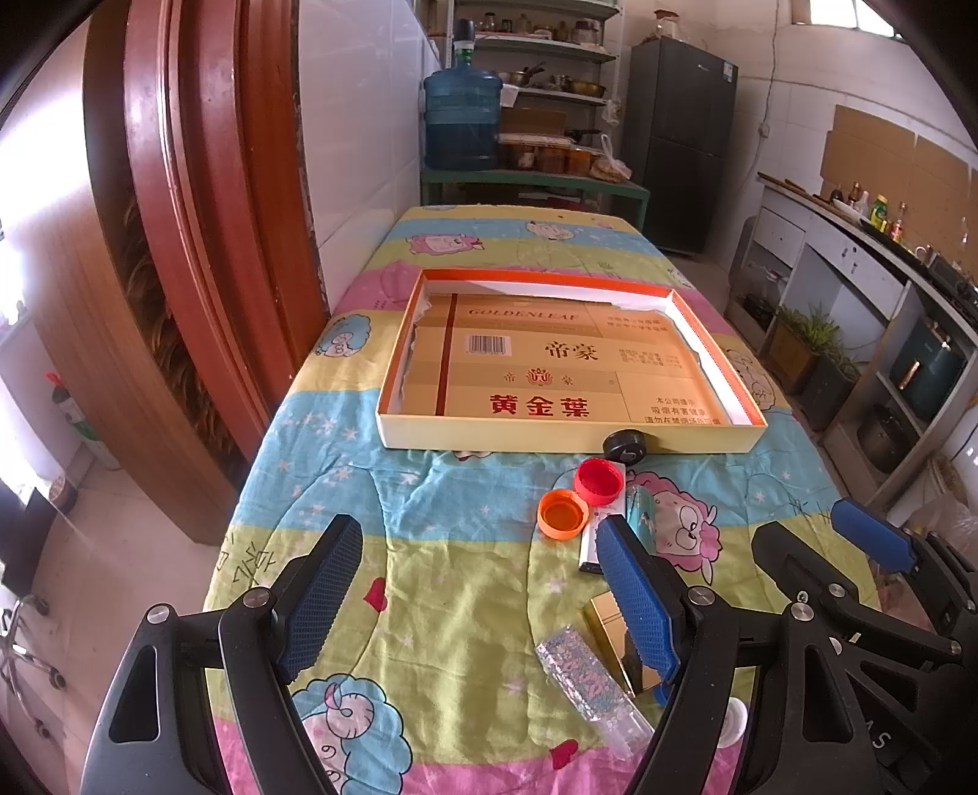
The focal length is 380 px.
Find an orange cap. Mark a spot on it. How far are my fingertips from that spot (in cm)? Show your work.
Where the fingertips would meet: at (481, 517), depth ≈ 13.1 cm
Orange cap: at (562, 512), depth ≈ 22.0 cm
Forward = object depth − fingertip depth = 22.0 − 13.1 = 8.9 cm
Right of the fingertips ≈ 4.8 cm
Down from the fingertips ≈ 2.2 cm
Straight-line distance = √(forward² + right² + down²) = √(8.9² + 4.8² + 2.2²) = 10.3 cm
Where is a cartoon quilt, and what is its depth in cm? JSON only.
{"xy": [426, 694], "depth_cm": 14.8}
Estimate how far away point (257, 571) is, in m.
0.184
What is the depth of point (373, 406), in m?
0.283
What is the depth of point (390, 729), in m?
0.133
